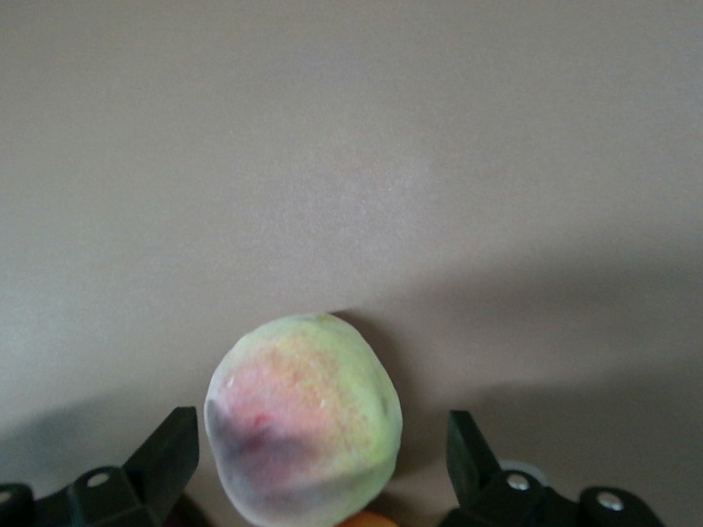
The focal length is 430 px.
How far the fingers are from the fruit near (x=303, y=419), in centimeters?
2.4
